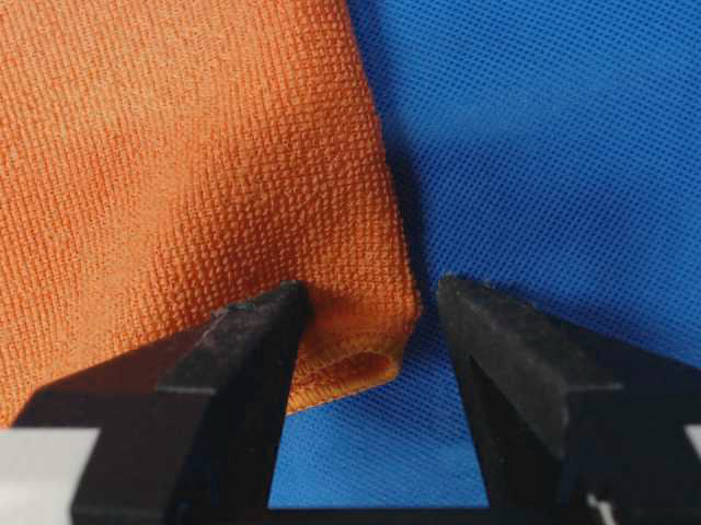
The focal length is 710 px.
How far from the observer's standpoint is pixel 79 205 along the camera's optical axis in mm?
169

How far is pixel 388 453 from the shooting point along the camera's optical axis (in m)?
0.161

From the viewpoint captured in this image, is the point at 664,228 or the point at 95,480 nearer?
the point at 95,480

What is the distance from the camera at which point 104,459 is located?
0.074 m

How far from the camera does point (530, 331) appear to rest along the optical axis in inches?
4.45

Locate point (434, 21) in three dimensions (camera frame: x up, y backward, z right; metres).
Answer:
(0.054, -0.151, 0.019)

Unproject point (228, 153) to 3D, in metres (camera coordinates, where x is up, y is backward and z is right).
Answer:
(0.027, -0.160, -0.026)

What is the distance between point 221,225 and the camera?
0.159 m

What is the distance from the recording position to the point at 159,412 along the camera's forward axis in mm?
83

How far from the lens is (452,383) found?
15.8 centimetres

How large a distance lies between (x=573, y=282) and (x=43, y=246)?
0.122 m

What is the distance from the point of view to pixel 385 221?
16.3cm

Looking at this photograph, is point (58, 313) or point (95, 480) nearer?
point (95, 480)

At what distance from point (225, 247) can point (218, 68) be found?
0.039m

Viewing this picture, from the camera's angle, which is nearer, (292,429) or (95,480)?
(95,480)

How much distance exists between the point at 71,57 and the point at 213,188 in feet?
0.141

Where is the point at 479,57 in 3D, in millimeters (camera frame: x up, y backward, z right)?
(46, -150, 28)

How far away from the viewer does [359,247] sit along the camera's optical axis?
163 mm

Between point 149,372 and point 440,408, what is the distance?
80 millimetres

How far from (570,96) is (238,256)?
7.9 centimetres
